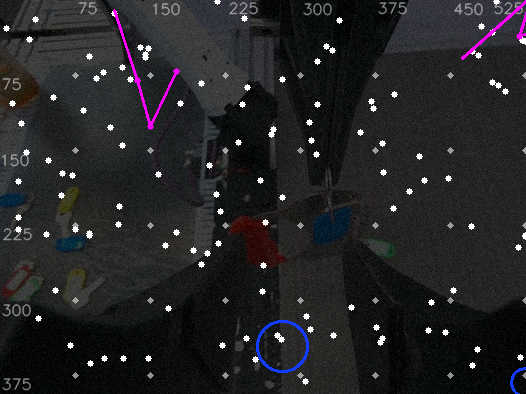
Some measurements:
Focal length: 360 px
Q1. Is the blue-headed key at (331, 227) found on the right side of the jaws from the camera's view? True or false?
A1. True.

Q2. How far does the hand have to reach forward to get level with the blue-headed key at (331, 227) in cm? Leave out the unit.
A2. 3.1

